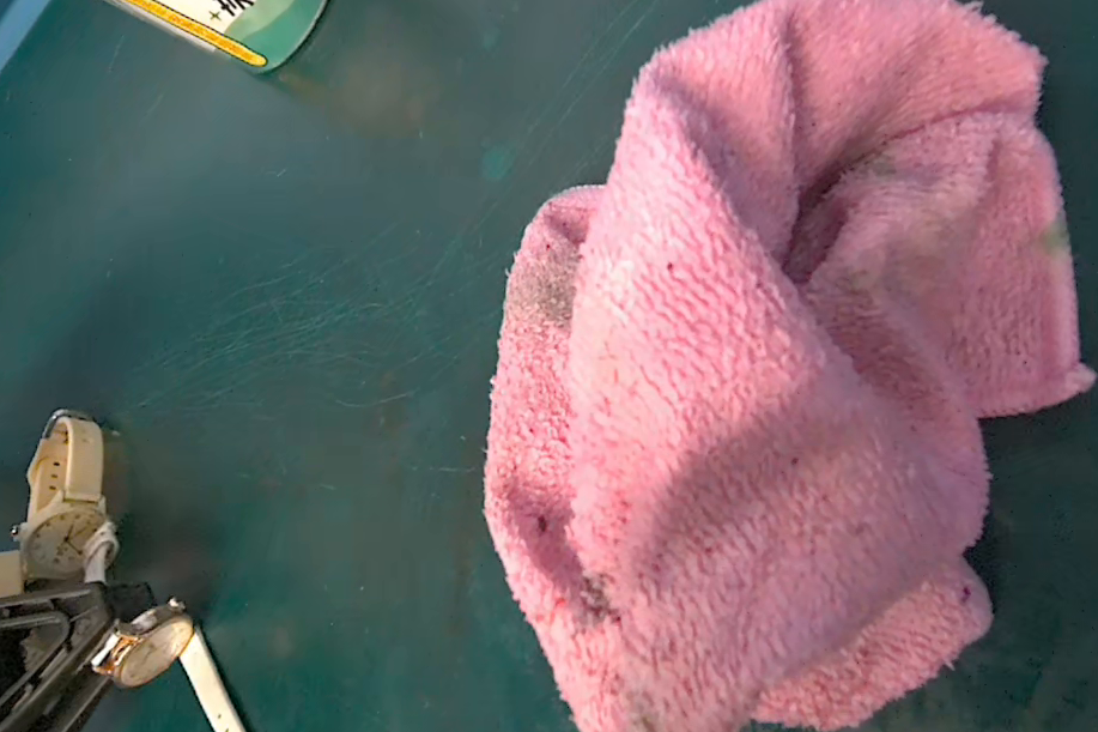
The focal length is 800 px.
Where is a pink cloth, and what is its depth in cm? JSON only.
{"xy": [780, 310], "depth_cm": 12.3}
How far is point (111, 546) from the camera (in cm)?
35.5
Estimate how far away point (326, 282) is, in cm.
31.0
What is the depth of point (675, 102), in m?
0.14
